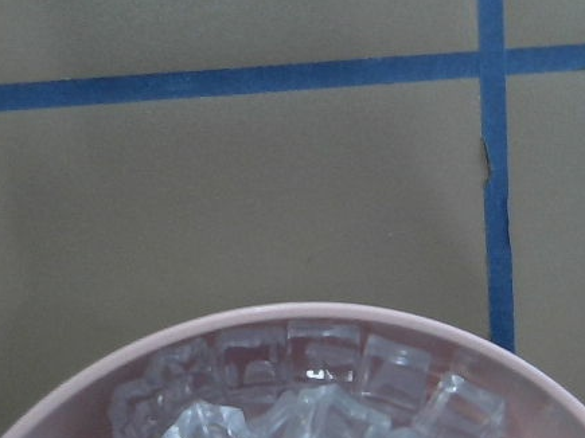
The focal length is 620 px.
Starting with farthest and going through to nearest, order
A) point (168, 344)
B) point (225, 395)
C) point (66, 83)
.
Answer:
point (66, 83) → point (225, 395) → point (168, 344)

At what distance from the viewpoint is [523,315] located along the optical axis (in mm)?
256

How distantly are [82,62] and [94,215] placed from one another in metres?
0.058

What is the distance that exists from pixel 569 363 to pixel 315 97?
0.489 ft

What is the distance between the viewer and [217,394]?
19.2cm

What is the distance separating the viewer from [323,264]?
0.808 feet

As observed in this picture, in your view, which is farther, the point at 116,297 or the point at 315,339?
the point at 116,297

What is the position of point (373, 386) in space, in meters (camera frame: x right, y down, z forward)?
(0.025, 0.052, 0.192)

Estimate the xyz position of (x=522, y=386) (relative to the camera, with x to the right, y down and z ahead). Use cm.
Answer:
(5.9, 4.3, 16.3)

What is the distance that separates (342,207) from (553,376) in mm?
111

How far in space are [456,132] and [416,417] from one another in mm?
114

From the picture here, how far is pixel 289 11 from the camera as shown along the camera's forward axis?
0.794ft

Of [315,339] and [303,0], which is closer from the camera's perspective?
[315,339]

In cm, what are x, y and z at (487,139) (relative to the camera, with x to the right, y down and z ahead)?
(7.6, -3.1, 25.2)

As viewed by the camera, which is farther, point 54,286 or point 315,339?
point 54,286

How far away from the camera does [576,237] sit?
10.14 inches

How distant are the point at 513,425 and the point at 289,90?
141 mm

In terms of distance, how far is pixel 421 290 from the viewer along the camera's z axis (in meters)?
0.251

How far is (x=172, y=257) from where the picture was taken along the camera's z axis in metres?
0.240

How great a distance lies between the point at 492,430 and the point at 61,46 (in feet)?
0.664

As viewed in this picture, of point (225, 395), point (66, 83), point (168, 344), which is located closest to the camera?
point (168, 344)

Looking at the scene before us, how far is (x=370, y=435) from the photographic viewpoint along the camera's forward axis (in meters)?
0.184

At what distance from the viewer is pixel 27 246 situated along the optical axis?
0.233 meters
